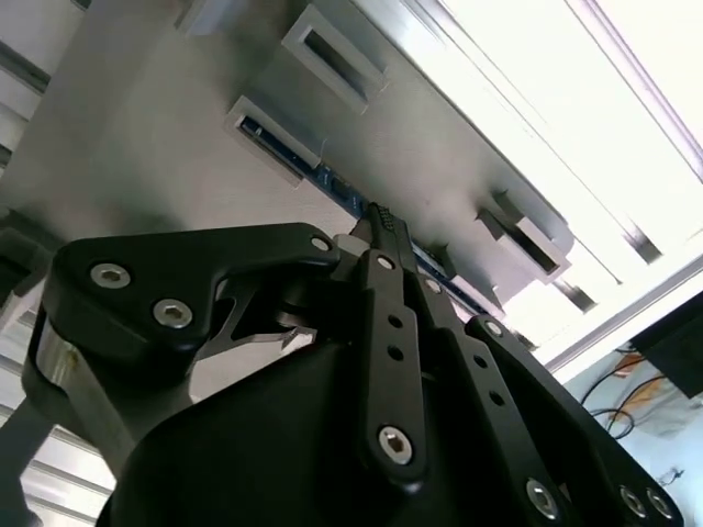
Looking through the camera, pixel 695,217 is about 0.208 m away.
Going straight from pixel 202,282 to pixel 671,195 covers 0.217 m.
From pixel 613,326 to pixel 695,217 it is 0.070 m.
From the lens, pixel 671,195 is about 0.202 m away.
